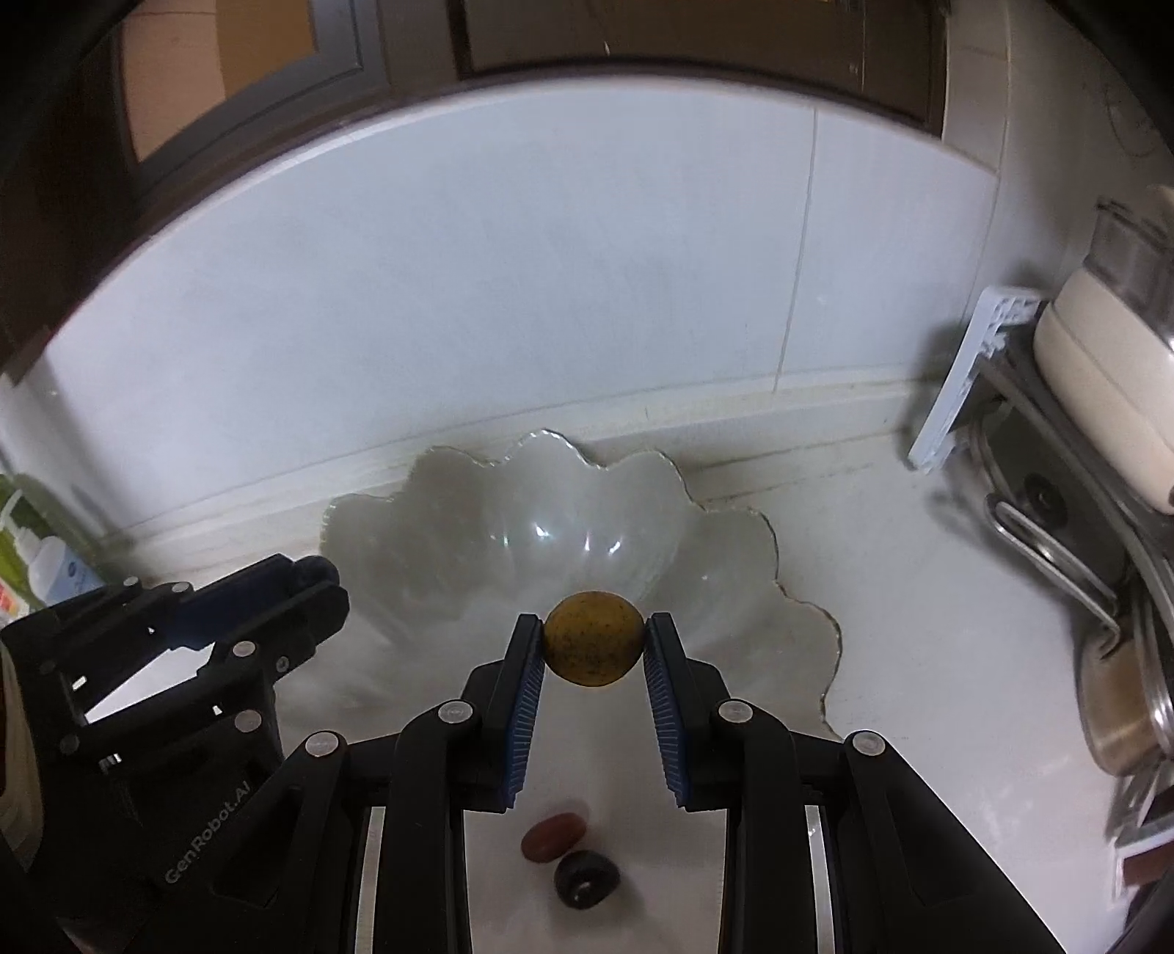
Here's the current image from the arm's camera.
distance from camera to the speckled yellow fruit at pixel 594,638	4 inches
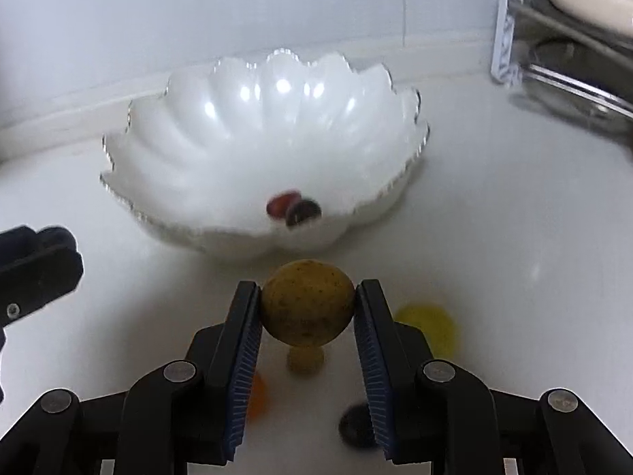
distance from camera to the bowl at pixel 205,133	17 inches
